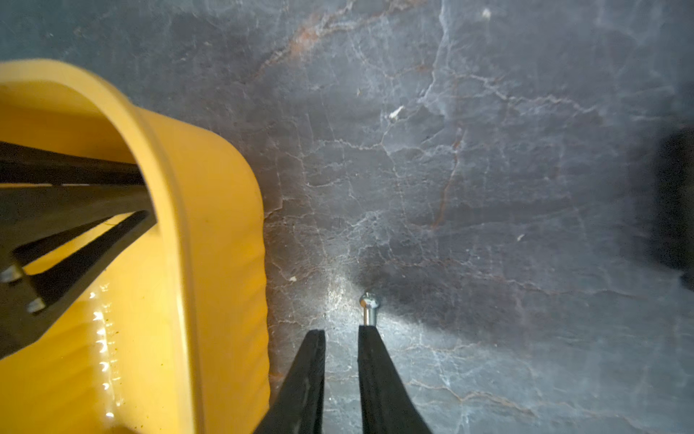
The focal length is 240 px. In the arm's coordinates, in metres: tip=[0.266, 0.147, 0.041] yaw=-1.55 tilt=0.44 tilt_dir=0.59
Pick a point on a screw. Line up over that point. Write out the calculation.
Screw: at (369, 302)
Going straight down, the gripper lands at: (359, 307)
Error right in the image ≈ 0.006 m
Error up in the image ≈ 0.004 m
Image right, in the arm's axes = (cos(yaw), sin(yaw)) = (cos(-1.55), sin(-1.55)) = (0.021, -1.000)
Image up, in the arm's axes = (-sin(yaw), cos(yaw)) = (1.000, 0.021)
Move = error right × image right + error up × image up = 0.006 × (0.021, -1.000) + 0.004 × (1.000, 0.021) = (0.004, -0.006) m
New position = tip + move = (0.266, 0.147) + (0.004, -0.006) = (0.270, 0.141) m
Length of the move = √(0.004² + (-0.006)²) = 0.007 m
Lined up before the move (within 0.02 m)? 0.007 < 0.02, so yes
